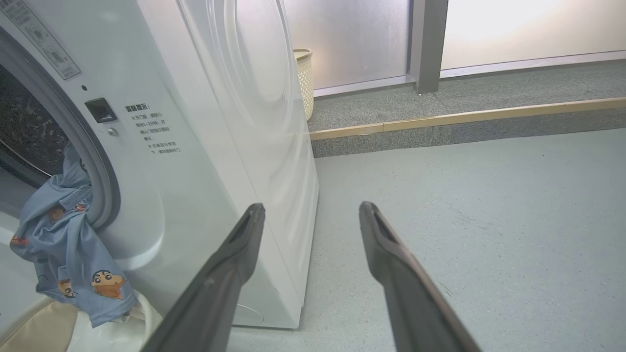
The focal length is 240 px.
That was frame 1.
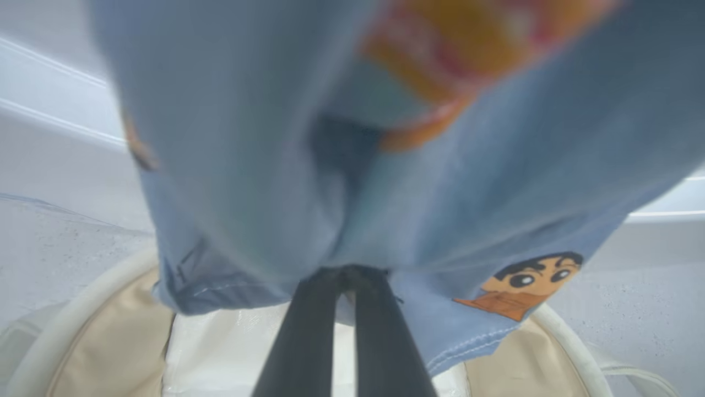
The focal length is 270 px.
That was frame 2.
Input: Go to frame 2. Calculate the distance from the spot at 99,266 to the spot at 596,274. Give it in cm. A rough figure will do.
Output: 70 centimetres
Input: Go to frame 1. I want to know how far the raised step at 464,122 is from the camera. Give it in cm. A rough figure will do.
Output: 88 centimetres
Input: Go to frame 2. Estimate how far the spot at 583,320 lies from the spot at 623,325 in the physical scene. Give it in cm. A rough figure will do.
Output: 8 centimetres
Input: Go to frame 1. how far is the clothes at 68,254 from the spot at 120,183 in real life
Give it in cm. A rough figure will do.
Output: 15 centimetres
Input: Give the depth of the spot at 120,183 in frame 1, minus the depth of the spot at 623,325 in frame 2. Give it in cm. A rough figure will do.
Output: -12 centimetres
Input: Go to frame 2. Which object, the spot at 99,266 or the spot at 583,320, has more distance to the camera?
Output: the spot at 583,320
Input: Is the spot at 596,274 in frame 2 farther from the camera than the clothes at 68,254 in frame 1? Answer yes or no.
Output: yes
